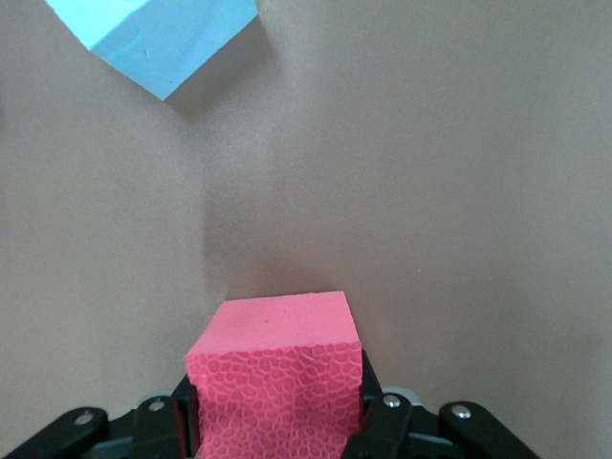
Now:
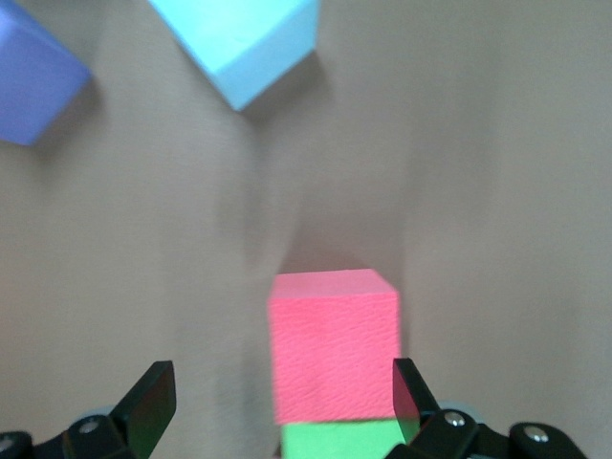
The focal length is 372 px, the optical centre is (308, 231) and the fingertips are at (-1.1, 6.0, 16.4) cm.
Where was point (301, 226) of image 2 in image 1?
[252, 242]
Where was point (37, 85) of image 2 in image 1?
out of view
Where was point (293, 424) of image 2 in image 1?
out of view
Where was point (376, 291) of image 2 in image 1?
[335, 336]
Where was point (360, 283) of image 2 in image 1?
[320, 319]
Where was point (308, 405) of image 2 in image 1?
out of view
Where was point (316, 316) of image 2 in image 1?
[254, 376]
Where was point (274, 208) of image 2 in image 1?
[218, 221]
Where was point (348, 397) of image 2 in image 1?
out of view
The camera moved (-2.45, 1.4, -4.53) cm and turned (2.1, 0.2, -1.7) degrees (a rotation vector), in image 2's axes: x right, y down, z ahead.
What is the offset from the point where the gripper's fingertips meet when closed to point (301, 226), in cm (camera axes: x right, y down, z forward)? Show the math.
Match in image 1: (252, 242)
Lens distortion: small
Corrected for the turn = (252, 242) rotated by (-2.1, -0.2, 1.7) degrees = (250, 254)
Parallax in x = 250 − 301 = -51 px
Pixels from centre = 250 − 308 = -58 px
Depth = (focal length × move right − pixels from centre × move ahead) / parallax = (372 × (-2.45) − (-58) × (-4.53)) / (-51) = (-911.4 − 262.74) / (-51) = -1174.14 / (-51) = 23.0 cm
Right of the camera = (x − centre x) × depth / focal length = (301 − 308) × 23.0 / 372 = -0.4 cm
Down from the camera = (y − centre y) × depth / focal length = (226 − 231) × 23.0 / 372 = -0.3 cm
Offset = (right, down, depth) − fingertips = (-0.4, -0.3, 23.0) − (-1.1, 6.0, 16.4) = (0.7, -6.3, 6.6) cm
Between the fingers? no
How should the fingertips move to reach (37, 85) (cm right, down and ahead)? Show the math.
Match in image 1: out of view, so can't triangulate
Depth by eye ≈ 19.4 cm
Right of the camera ≈ -14.3 cm
Down from the camera ≈ -7.7 cm
Offset = (right, down, depth) − fingertips = (-14.3, -7.7, 19.4) − (-1.1, 6.0, 16.4) = (-13.2, -13.7, 3.0) cm
Between the fingers? no
